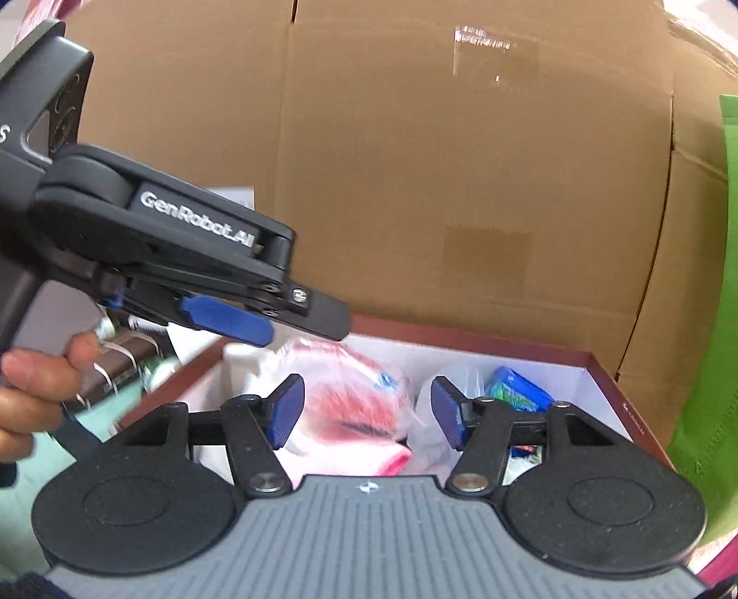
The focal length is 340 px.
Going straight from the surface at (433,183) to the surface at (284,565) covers 252 millimeters.
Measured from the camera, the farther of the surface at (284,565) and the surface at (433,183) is the surface at (433,183).
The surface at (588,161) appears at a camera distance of 212 millimeters.
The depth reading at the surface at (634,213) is 215 millimeters.
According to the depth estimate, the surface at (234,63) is 234 millimeters from the camera.
